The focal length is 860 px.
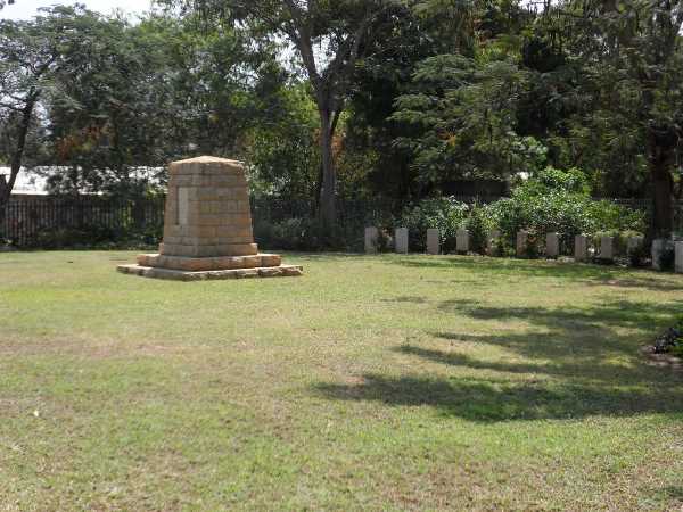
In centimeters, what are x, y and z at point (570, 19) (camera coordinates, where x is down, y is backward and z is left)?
(-487, -1766, -473)

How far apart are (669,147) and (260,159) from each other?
2063 centimetres

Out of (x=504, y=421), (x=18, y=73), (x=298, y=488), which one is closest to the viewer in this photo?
(x=298, y=488)

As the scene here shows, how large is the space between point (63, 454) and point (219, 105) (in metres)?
29.2

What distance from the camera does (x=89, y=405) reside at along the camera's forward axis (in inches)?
265

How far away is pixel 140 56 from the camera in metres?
31.0

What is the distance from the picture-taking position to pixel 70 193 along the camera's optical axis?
102ft

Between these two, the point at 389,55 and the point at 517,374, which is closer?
the point at 517,374

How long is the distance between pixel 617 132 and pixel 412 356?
36.4 ft

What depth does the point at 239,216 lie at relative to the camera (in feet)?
60.7

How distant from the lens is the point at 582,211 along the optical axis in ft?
79.2

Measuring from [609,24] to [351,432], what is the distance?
1043cm

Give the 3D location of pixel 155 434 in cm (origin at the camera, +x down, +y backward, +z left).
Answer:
(124, -595, 129)

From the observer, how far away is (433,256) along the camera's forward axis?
81.8 ft

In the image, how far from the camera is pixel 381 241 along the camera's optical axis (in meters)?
28.0

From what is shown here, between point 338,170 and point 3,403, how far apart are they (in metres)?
32.8

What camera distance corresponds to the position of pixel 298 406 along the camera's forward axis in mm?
6758

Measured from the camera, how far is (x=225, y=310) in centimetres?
1238

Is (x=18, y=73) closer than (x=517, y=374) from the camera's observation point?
No

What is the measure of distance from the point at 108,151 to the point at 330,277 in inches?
629

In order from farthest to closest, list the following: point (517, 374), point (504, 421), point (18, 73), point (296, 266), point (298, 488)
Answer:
point (18, 73)
point (296, 266)
point (517, 374)
point (504, 421)
point (298, 488)

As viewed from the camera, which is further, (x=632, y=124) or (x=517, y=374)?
(x=632, y=124)

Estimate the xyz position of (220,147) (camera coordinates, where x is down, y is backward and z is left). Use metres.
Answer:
(-4.35, -34.28, 4.85)
